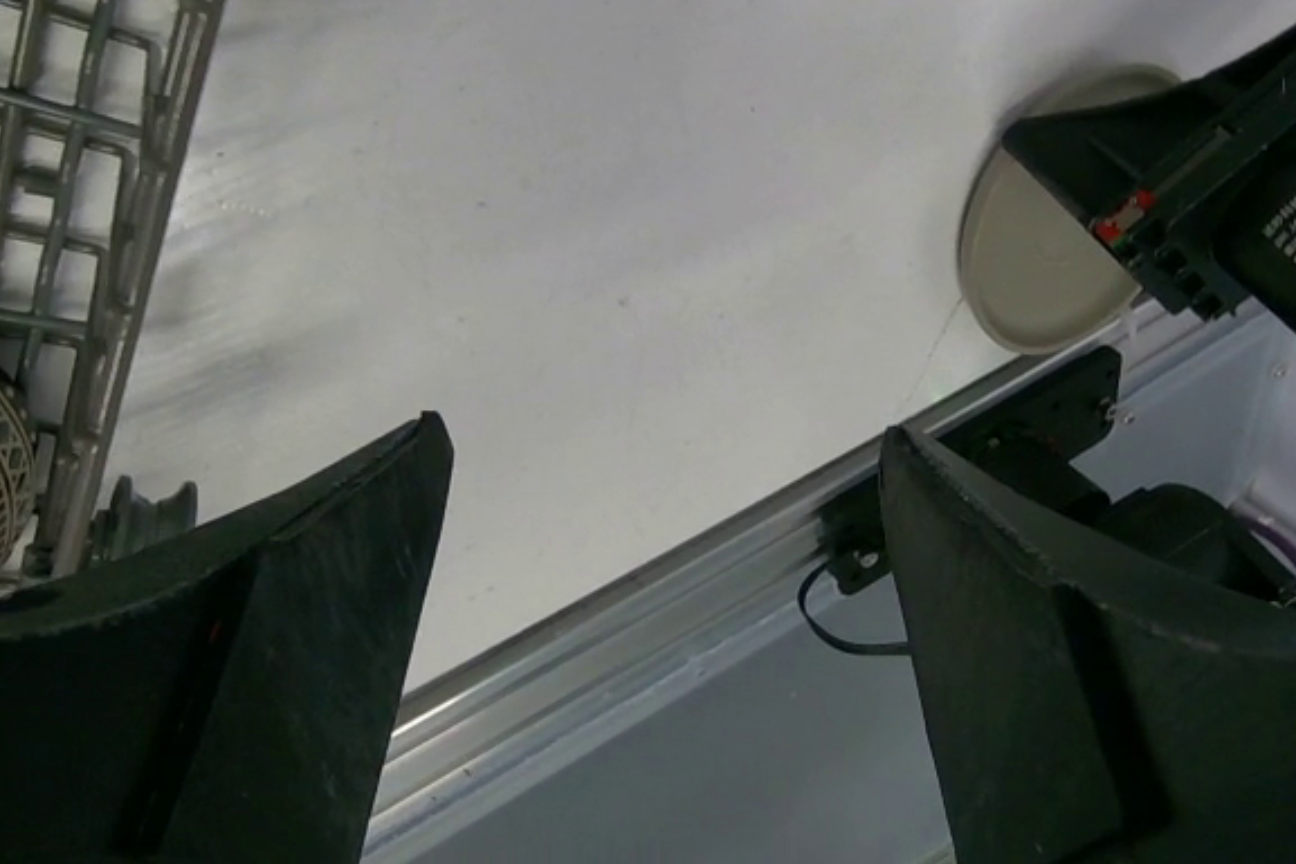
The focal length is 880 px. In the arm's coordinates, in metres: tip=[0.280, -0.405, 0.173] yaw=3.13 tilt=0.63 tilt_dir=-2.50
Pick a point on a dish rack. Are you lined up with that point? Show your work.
Dish rack: at (64, 279)
Going straight down, the gripper lands at: (424, 167)
Offset right in the image ≈ -0.100 m
Offset up in the image ≈ -0.016 m
Image right, in the arm's axes = (cos(yaw), sin(yaw)) = (cos(3.13), sin(3.13)) = (-1.000, 0.012)
Image up, in the arm's axes = (-sin(yaw), cos(yaw)) = (-0.012, -1.000)
Move = offset right × image right + offset up × image up = -0.100 × (-1.000, 0.012) + (-0.016) × (-0.012, -1.000) = (0.100, 0.015) m
Target = tip + move = (0.280, -0.405) + (0.100, 0.015) = (0.380, -0.390) m
Distance to move = √(0.100² + 0.015²) = 0.101 m
Lined up (within 0.02 m)? 0.101 ≥ 0.02, so no
